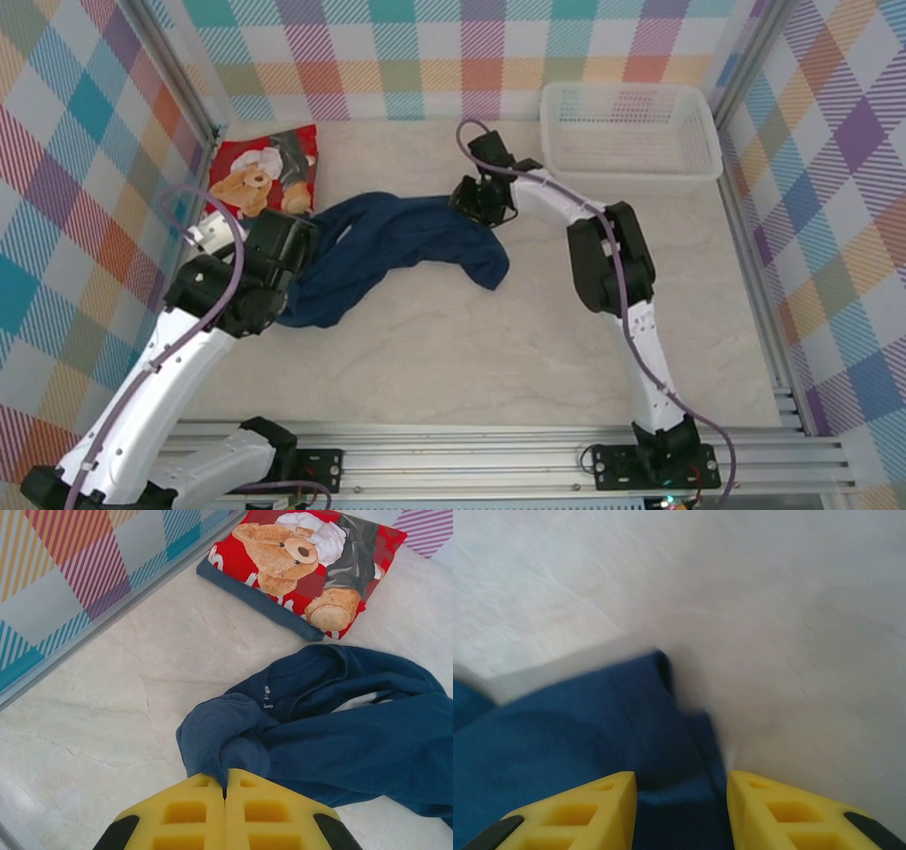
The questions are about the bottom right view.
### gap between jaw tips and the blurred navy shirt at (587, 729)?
The blurred navy shirt at (587, 729) is 4.4 cm away.

